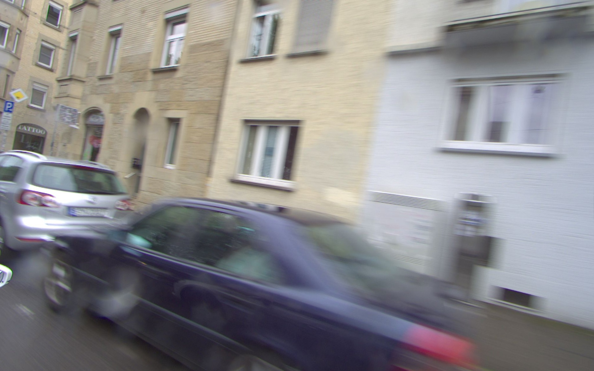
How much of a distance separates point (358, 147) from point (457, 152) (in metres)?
1.87

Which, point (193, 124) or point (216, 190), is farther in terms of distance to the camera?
point (193, 124)

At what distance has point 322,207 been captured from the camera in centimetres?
680

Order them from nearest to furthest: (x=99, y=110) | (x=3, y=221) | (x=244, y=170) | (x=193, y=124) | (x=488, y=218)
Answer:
(x=3, y=221)
(x=488, y=218)
(x=244, y=170)
(x=193, y=124)
(x=99, y=110)

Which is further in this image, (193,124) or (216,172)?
(193,124)

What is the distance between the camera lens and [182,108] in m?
9.61

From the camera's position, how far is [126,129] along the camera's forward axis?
36.5 ft

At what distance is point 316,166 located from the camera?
7002 mm

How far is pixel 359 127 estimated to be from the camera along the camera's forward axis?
654 centimetres

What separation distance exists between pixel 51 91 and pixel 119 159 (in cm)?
2180

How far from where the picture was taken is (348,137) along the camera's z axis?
6.65m

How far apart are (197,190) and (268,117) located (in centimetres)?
299

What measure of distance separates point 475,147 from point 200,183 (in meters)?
6.92

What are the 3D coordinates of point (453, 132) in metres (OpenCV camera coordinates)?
(3.09, -1.17, 6.07)

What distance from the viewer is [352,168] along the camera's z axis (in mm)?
6521

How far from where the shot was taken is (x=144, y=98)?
10693mm

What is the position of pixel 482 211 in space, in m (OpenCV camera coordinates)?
(2.95, 0.27, 4.90)

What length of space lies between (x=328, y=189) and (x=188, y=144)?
4.93m

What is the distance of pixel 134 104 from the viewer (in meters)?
11.0

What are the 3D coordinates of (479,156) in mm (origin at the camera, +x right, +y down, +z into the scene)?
(3173, -622, 5352)

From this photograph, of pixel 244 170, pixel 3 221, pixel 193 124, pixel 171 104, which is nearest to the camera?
pixel 3 221

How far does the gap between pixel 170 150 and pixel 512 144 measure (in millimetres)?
9352

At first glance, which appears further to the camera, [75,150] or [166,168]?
[75,150]
